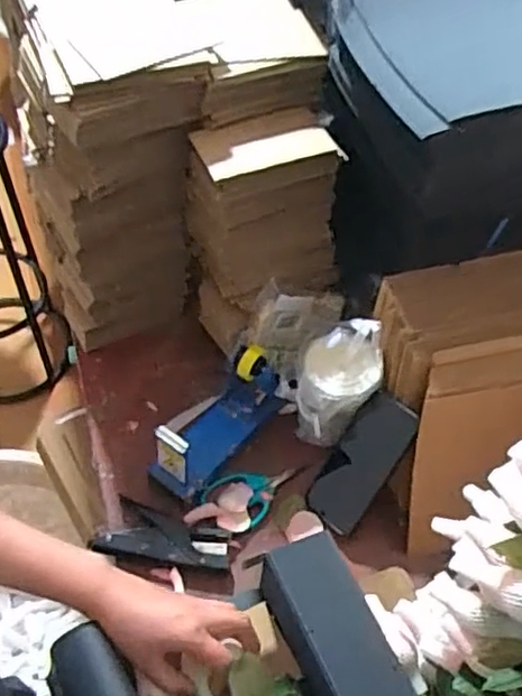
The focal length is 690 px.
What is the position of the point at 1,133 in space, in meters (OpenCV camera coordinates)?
(-0.500, -0.407, 1.371)

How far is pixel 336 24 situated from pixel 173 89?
0.165 metres

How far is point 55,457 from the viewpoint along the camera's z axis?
114.2 centimetres

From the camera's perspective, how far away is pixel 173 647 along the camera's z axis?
0.555 meters

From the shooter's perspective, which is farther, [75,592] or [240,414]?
[240,414]

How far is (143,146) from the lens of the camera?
29.62 inches

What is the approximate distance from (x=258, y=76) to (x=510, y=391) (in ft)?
1.380

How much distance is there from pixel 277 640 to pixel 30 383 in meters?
1.458

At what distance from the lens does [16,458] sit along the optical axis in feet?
4.382

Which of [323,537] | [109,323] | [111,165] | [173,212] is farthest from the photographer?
[109,323]

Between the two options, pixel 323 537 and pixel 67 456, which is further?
pixel 67 456

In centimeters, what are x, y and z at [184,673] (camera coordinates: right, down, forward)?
(-6.7, 28.6, 57.4)

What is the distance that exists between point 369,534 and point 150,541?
0.838ft

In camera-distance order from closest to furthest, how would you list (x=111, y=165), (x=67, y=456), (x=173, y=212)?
1. (x=111, y=165)
2. (x=173, y=212)
3. (x=67, y=456)

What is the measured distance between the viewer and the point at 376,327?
0.771 m

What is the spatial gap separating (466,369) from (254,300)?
0.259m

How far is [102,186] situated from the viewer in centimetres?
75.1

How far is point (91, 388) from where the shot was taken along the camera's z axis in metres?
0.898

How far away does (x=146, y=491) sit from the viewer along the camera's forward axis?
81.2 centimetres

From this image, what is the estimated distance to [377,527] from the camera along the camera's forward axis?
79.7 centimetres

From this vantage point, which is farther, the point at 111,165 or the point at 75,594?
the point at 111,165

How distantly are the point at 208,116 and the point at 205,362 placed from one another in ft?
1.003

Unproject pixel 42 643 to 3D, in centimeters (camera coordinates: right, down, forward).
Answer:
(-48.9, 66.0, 144.8)
